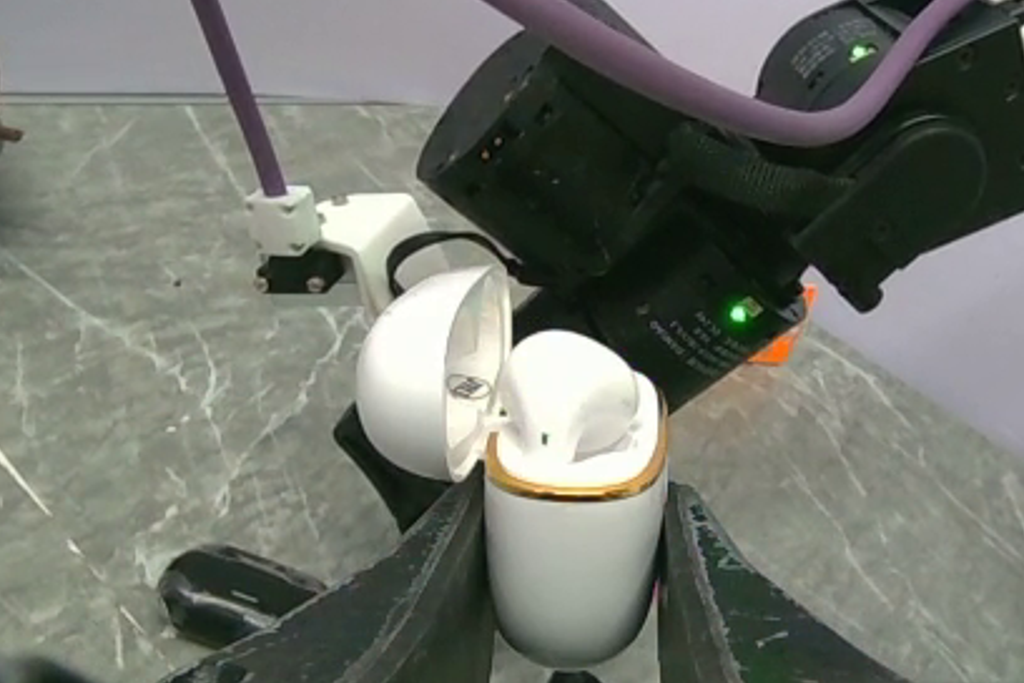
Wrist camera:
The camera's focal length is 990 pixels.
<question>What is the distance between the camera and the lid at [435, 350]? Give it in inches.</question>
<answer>5.1 in</answer>
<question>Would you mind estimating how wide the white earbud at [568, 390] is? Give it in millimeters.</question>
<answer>17 mm</answer>
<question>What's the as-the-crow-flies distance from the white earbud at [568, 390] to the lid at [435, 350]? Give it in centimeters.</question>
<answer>2.2 cm</answer>
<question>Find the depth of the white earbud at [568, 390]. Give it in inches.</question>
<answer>4.7 in</answer>
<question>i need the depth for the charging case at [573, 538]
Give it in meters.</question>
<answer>0.115 m</answer>
